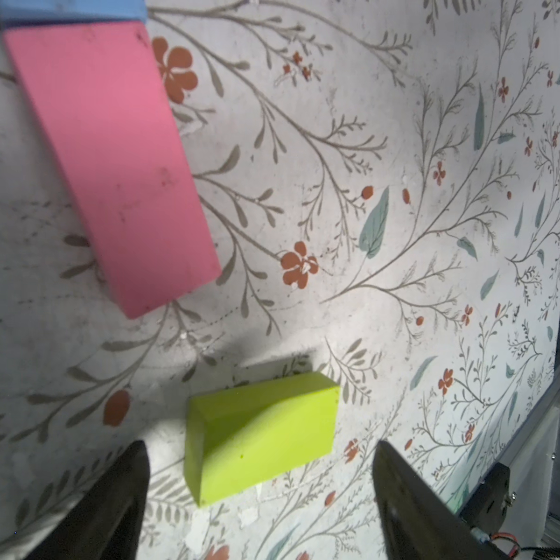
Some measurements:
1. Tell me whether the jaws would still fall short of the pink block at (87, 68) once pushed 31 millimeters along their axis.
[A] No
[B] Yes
A
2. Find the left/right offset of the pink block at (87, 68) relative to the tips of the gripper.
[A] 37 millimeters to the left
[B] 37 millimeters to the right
A
